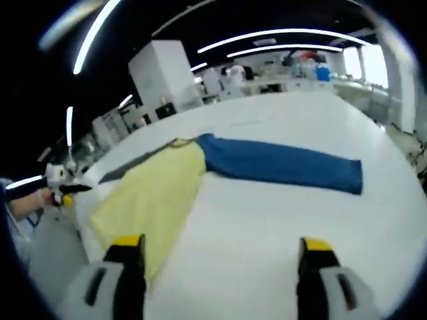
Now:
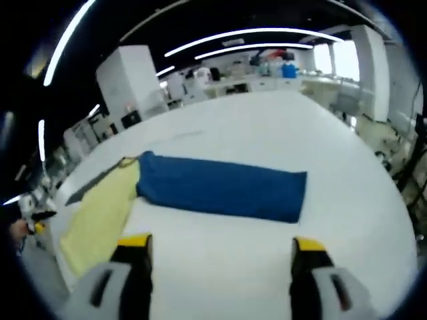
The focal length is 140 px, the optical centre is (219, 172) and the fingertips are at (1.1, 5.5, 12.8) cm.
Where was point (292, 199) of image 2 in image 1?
[354, 179]
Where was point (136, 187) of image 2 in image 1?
[205, 163]
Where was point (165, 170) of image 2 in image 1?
[232, 149]
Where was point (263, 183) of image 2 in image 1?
[330, 165]
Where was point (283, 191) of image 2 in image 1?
[345, 174]
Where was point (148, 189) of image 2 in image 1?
[221, 163]
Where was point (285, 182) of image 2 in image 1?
[344, 166]
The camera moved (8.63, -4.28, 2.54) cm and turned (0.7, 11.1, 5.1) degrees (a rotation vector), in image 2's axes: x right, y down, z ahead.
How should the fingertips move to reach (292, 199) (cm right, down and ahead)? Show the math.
Match in image 1: (354, 179)
Lens distortion: too large to triangulate
Depth by eye ≈ 16.1 cm
Right of the camera ≈ 9.4 cm
Down from the camera ≈ 3.6 cm
From the fingertips = (right, down, depth) - fingertips = (9.4, 3.6, 16.1) - (1.1, 5.5, 12.8) = (8.3, -1.9, 3.3) cm
Between the fingers? no
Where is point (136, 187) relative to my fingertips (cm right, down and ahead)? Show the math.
Match in image 1: (205, 163)
Lens distortion: too large to triangulate
Depth by eye ≈ 25.1 cm
Right of the camera ≈ -17.2 cm
Down from the camera ≈ 3.2 cm
From the fingertips = (right, down, depth) - fingertips = (-17.2, 3.2, 25.1) - (1.1, 5.5, 12.8) = (-18.3, -2.3, 12.3) cm
Between the fingers? no
